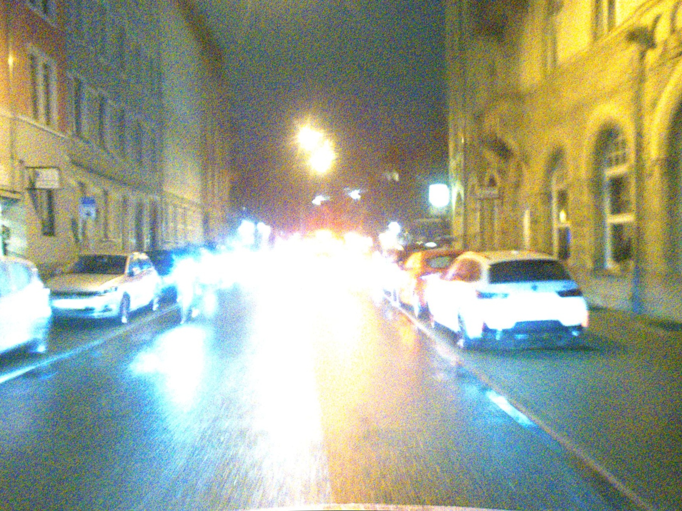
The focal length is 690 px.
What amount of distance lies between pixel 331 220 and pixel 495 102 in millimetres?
57235

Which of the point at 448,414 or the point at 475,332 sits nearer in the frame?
the point at 448,414

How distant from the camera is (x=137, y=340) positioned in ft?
40.3

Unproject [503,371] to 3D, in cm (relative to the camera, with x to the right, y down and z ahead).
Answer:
(211, 143, 894)

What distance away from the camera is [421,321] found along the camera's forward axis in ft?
48.1

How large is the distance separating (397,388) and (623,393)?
2.41m

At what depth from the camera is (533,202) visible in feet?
64.0

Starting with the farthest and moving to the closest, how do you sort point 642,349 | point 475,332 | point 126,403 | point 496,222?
point 496,222 > point 475,332 > point 642,349 > point 126,403

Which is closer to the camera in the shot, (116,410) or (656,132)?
(116,410)

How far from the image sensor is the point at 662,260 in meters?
12.1

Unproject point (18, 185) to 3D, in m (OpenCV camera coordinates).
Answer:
(-9.34, -1.93, 19.93)

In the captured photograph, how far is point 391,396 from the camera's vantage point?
7554 millimetres

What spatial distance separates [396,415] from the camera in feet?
22.0

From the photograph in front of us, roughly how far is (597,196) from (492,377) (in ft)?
26.3

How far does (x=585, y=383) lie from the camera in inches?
306

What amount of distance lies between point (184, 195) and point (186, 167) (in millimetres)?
2756

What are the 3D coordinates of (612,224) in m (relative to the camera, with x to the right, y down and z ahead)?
(6.00, -0.66, 15.18)

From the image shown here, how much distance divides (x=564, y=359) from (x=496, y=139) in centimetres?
1310

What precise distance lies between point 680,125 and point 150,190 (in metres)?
28.3

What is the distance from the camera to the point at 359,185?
7638cm

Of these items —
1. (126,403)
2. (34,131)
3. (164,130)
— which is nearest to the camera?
(126,403)

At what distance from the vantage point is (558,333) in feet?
32.8

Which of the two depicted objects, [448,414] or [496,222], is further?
[496,222]
